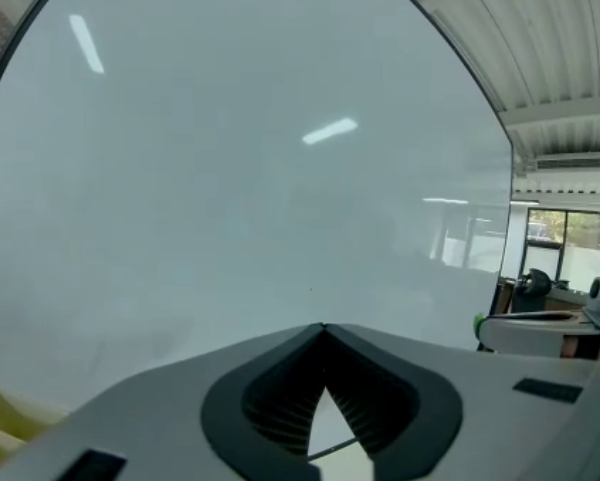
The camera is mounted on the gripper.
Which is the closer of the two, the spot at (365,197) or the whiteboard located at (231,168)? the whiteboard located at (231,168)
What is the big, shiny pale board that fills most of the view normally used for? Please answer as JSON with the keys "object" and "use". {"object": "whiteboard", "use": "writing and drawing with dry-erase markers"}
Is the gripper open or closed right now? Closed, with the fingertips together
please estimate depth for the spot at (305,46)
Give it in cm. 18.3 centimetres
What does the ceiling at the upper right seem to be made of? Corrugated metal, painted white
